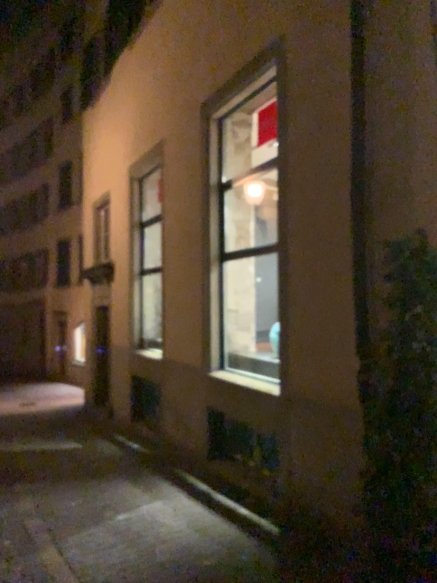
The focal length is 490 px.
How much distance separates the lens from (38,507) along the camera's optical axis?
461cm

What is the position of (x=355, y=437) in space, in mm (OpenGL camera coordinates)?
(1039, -1148, -3727)

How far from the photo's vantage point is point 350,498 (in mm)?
3744

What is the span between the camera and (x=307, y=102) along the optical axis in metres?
4.18

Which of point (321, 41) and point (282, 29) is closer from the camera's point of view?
point (321, 41)

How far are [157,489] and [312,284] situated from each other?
8.67 feet

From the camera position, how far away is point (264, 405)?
4.81 m

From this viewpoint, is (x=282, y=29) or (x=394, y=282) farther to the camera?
(x=282, y=29)

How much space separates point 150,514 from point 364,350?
2.46 metres

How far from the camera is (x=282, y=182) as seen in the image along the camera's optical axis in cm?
450

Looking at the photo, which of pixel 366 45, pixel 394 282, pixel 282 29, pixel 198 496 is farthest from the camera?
pixel 198 496

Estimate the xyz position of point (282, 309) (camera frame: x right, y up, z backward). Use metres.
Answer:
(0.59, -0.23, -4.52)

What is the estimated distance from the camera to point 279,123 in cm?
450

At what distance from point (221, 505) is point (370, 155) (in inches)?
129

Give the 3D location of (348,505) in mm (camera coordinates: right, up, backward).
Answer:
(993, -1674, -3750)

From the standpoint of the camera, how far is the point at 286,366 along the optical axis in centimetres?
445

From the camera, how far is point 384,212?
11.3 ft

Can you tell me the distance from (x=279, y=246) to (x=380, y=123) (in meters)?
1.43

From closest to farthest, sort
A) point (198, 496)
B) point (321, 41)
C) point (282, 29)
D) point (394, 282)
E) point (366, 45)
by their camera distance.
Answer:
point (394, 282)
point (366, 45)
point (321, 41)
point (282, 29)
point (198, 496)

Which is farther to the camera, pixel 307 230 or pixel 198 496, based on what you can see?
pixel 198 496

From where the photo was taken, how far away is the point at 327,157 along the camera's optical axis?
3.97m

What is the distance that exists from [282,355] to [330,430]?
0.87 m

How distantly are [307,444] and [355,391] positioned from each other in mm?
788
